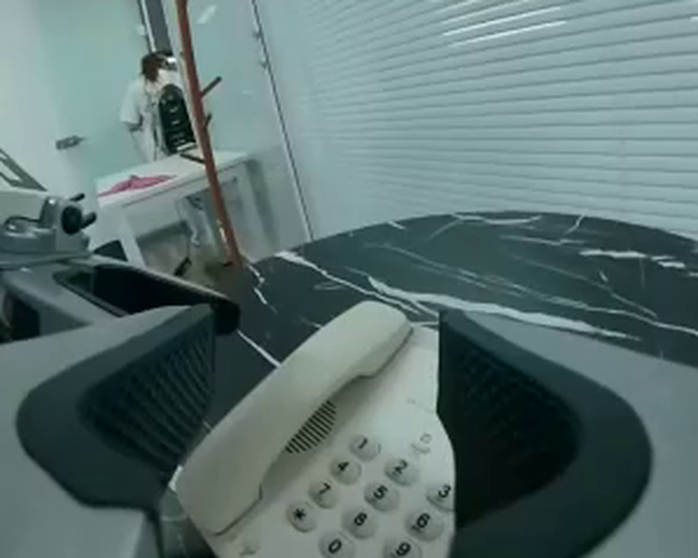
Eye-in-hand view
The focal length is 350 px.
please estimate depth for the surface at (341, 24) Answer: 28.4 inches.
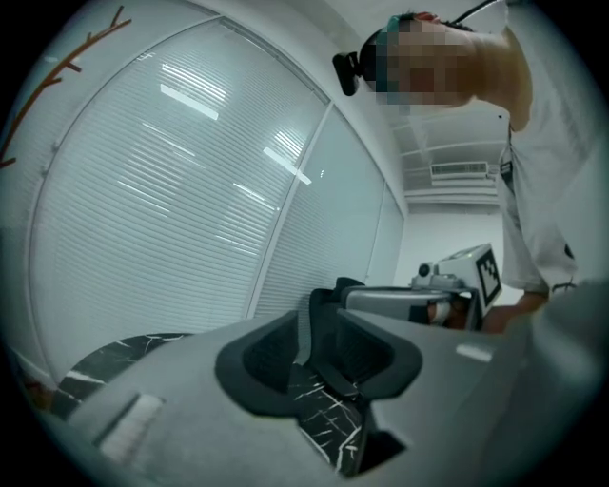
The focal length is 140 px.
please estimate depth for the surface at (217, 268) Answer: 23.3 inches.
